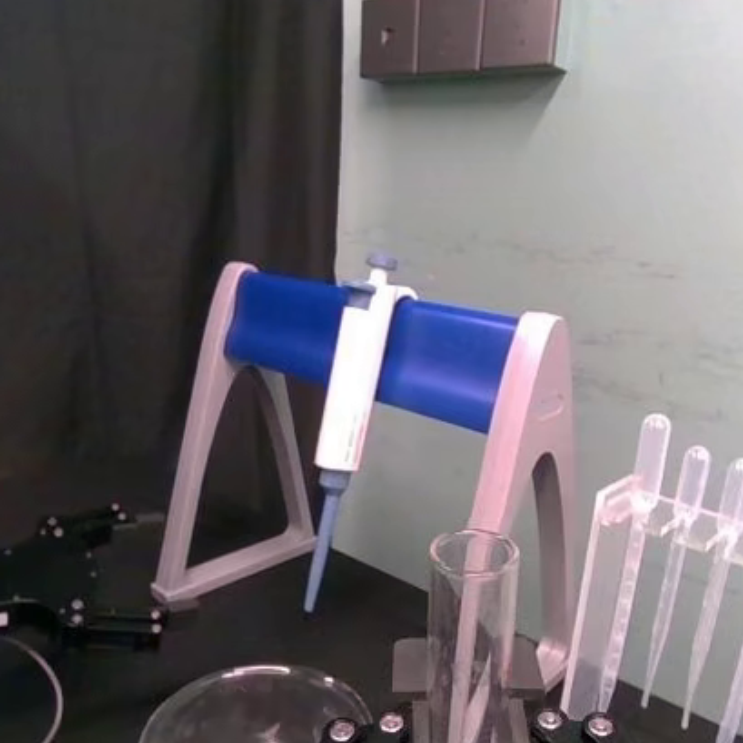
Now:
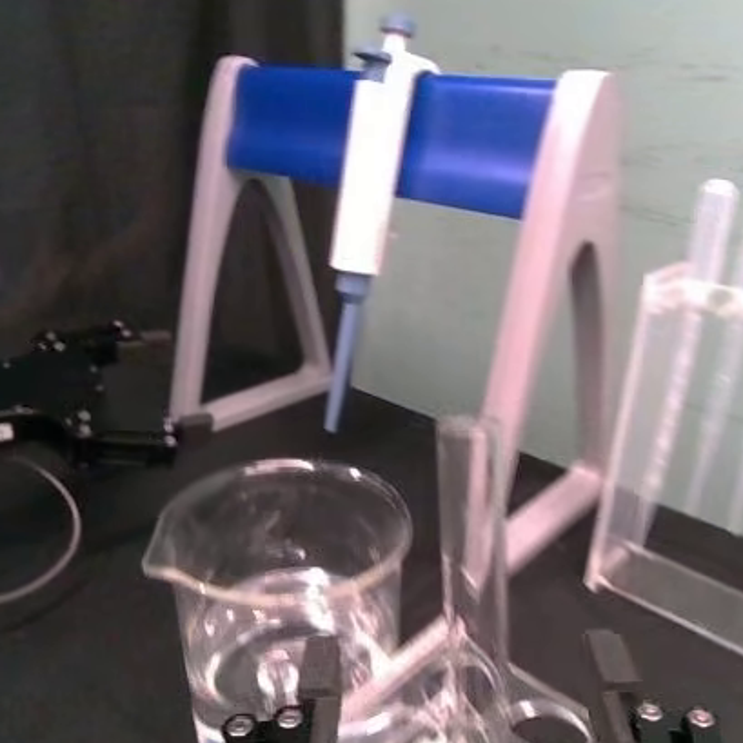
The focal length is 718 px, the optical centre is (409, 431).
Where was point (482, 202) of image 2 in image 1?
[453, 415]
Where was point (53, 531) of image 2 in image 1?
[33, 706]
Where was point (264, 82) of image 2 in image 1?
[263, 288]
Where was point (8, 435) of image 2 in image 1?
[3, 622]
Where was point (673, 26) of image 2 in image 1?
[630, 231]
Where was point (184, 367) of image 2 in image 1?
[173, 535]
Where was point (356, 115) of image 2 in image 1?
[342, 337]
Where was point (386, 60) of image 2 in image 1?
[370, 292]
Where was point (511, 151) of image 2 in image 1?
[479, 374]
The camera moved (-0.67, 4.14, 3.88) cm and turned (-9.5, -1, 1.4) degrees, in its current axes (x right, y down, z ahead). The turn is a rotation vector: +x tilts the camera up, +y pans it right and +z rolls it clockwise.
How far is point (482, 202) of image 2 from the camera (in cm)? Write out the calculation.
Same point in image 1: (453, 415)
Lens distortion: small
Without the rotation = (453, 415) rotated by (9.5, 1, -1.4) degrees = (465, 293)
Shift in y = 293 - 202 = 91 px
Pixels from centre = 293 - 431 = -138 px
Depth = (focal length * move down - pixels from centre * move ahead) / shift = (718 * 4.14 - (-138) * 3.88) / 91 = (2972.52 - (-535.44)) / 91 = 3507.96 / 91 = 38.5 cm
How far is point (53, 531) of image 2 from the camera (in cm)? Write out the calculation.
Same point in image 1: (33, 706)
Lens distortion: small
Without the rotation = (33, 706) rotated by (9.5, 1, -1.4) degrees = (71, 583)
Shift in y = 583 - 531 = 52 px
Pixels from centre = 583 - 431 = 152 px
Depth = (focal length * move down - pixels from centre * move ahead) / shift = (718 * 4.14 - 152 * 3.88) / 52 = (2972.52 - 589.76) / 52 = 2382.76 / 52 = 45.8 cm
